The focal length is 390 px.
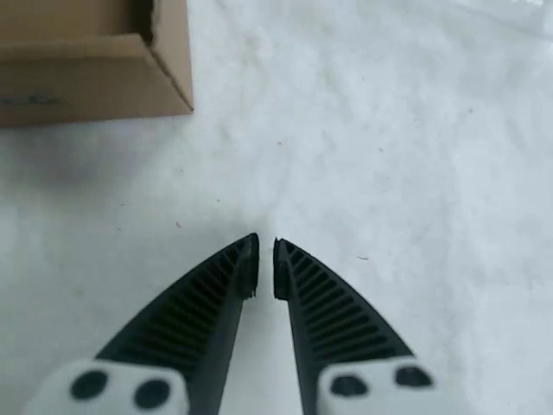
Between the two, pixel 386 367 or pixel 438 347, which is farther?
pixel 438 347

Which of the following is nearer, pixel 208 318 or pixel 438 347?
pixel 208 318

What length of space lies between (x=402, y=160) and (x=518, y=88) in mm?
66

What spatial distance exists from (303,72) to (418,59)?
0.056m

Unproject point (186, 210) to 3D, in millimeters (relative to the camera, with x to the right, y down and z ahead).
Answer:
(-44, 1, 175)

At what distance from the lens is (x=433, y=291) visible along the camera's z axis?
179 millimetres

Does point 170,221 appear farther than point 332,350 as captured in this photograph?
Yes

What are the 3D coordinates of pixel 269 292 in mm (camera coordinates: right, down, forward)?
(-7, 37, 170)

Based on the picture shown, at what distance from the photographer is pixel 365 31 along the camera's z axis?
18.8cm

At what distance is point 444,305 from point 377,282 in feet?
0.105

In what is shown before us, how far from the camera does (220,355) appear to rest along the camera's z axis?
0.326ft

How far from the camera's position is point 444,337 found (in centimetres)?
17.7

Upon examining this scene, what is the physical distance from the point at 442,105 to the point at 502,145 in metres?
0.034

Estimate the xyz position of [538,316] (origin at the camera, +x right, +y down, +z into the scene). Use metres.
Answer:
(0.116, 0.050, 0.178)

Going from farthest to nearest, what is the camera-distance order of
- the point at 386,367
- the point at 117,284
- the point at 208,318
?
1. the point at 117,284
2. the point at 208,318
3. the point at 386,367

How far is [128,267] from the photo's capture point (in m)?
0.169

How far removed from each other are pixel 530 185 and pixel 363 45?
0.104 m

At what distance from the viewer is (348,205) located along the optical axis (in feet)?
0.597

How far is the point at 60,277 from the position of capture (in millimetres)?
166

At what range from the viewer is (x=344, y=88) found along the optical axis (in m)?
0.188

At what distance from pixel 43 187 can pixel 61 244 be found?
2.6 cm

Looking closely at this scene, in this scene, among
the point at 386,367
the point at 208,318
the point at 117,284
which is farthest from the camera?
the point at 117,284

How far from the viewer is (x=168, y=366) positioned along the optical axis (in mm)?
83
